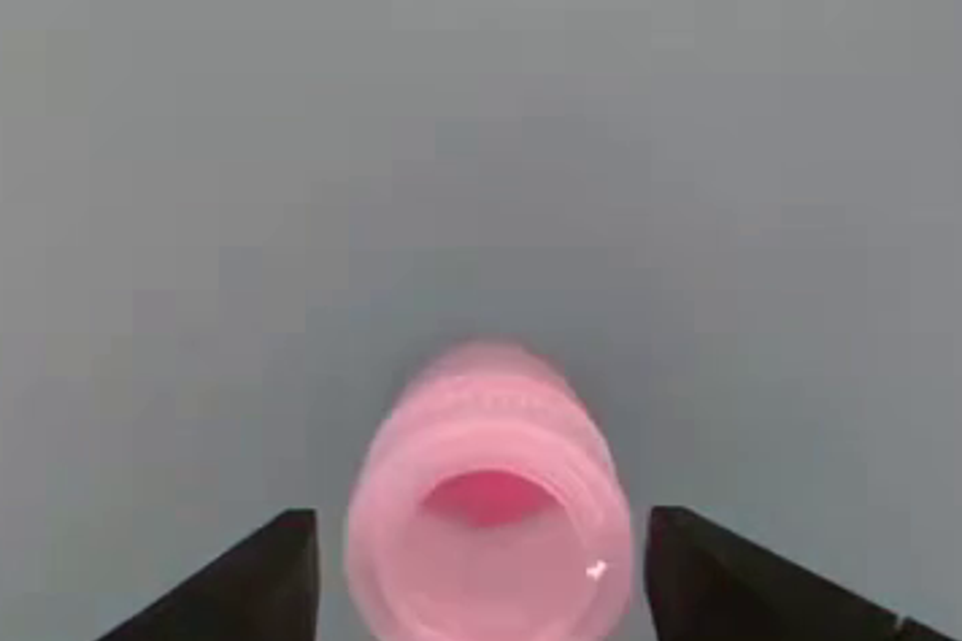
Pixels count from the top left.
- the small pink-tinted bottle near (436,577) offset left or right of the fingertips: 0.6 cm left
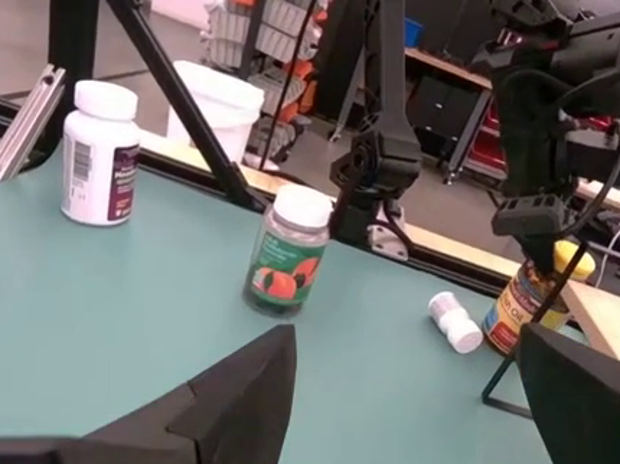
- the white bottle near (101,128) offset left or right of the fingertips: 24.6 cm left
